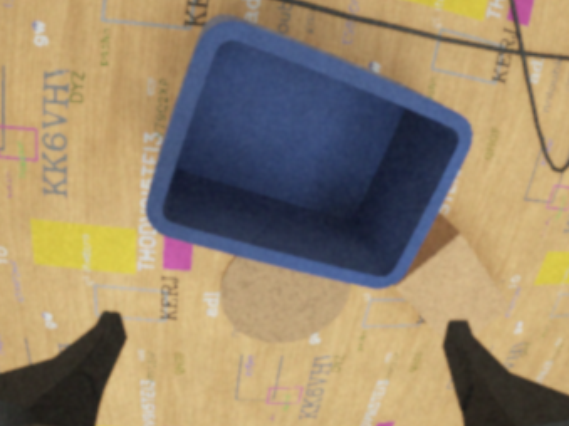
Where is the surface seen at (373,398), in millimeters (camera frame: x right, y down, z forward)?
(75, 162, 388)

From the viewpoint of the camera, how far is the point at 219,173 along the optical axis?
0.897 ft

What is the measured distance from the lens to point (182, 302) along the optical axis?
0.312 metres

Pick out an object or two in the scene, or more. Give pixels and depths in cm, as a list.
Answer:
- bin (302, 158): 27.8 cm
- coaster (279, 301): 31.9 cm
- box (450, 282): 30.1 cm

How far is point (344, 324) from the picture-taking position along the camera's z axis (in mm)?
343

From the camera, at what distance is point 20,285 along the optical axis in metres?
0.288

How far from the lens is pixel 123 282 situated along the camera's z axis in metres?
0.299

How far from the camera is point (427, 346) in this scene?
0.371 m

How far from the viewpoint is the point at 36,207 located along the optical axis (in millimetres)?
266

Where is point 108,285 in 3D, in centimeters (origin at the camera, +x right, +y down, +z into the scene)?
(-11.6, 4.9, 29.8)

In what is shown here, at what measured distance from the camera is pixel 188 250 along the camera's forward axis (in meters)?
0.296
